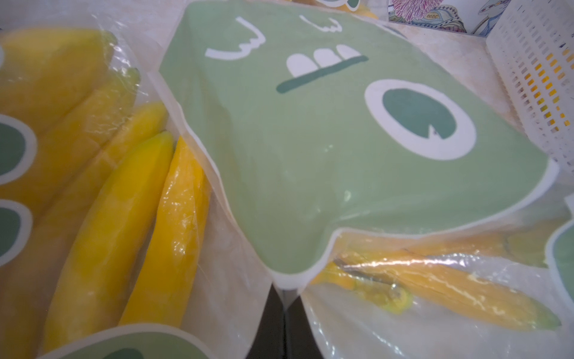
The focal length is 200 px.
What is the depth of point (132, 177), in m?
0.135
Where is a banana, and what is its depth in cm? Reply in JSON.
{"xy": [162, 289], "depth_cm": 12.4}
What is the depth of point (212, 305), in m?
0.154
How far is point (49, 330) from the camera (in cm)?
10.7
